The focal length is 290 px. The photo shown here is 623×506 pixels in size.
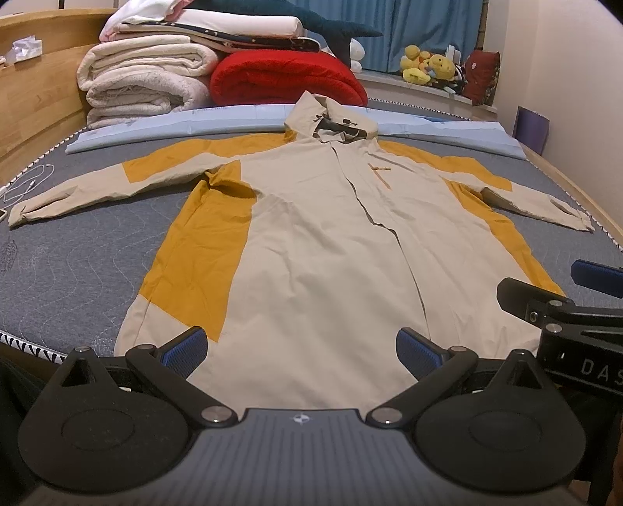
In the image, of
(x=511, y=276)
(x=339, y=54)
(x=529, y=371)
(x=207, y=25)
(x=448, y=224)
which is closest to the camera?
(x=529, y=371)

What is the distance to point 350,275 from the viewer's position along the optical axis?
0.325m

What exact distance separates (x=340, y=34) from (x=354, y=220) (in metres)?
1.065

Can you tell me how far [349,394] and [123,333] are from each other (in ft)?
0.798

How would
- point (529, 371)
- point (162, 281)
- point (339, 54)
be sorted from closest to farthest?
point (529, 371), point (162, 281), point (339, 54)

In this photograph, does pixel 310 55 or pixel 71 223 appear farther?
pixel 310 55

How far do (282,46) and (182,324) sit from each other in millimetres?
1134

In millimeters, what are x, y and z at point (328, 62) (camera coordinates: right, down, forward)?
(90, -767, 940)

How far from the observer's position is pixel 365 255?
35.1 centimetres

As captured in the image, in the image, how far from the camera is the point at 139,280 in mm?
331

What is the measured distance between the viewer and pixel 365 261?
0.341 meters

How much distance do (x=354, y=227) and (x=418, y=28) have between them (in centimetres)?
243.4

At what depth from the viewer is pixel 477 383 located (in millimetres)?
77

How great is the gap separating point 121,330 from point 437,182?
705 millimetres

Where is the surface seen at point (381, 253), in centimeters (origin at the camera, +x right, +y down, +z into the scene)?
(9.7, -0.4, 35.9)

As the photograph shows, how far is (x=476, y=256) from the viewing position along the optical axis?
0.422 meters

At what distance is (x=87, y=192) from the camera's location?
19.51 inches

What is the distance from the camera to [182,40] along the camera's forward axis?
2.724 ft

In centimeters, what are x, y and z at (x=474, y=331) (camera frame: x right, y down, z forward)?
(20.5, 9.1, 29.5)

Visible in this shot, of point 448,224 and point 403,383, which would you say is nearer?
point 403,383

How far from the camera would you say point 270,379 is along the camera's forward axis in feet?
0.815

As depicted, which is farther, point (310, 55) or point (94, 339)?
point (310, 55)

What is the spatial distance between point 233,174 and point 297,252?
268mm
